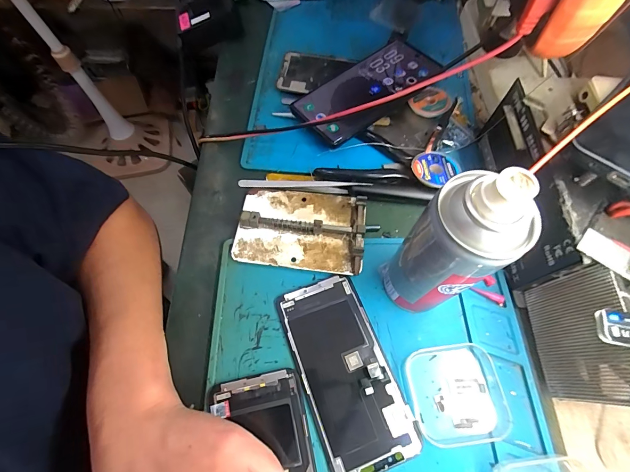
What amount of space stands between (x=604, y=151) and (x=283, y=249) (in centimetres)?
23.0

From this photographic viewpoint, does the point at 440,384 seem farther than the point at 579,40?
Yes

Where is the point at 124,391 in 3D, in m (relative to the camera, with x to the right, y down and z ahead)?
(-0.125, 0.102, 0.209)

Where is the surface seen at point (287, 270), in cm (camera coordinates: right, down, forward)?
(-2.5, 3.1, 28.4)

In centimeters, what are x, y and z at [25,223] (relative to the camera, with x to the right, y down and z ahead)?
(-18.4, -0.8, 19.9)

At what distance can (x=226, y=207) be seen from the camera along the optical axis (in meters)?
0.313

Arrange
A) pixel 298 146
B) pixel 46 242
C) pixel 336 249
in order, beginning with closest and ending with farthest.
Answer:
pixel 46 242 < pixel 336 249 < pixel 298 146

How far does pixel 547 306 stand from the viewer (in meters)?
0.258

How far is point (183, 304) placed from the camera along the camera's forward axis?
270 mm

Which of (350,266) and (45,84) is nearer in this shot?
(350,266)

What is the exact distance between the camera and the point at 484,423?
0.236 m

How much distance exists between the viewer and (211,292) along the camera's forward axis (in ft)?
0.903

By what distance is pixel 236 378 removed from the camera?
248 mm

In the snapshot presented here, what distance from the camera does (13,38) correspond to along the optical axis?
0.855m

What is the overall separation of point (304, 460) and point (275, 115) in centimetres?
32.0

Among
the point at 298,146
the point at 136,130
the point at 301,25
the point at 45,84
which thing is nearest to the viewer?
the point at 298,146

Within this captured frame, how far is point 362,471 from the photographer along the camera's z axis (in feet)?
0.744

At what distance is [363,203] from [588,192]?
161 millimetres

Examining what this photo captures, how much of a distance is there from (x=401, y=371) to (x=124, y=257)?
24.9 centimetres

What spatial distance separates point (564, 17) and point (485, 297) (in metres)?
0.199

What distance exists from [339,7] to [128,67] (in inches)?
43.75

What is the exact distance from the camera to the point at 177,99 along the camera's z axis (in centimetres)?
122.4

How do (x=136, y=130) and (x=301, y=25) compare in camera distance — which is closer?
(x=301, y=25)
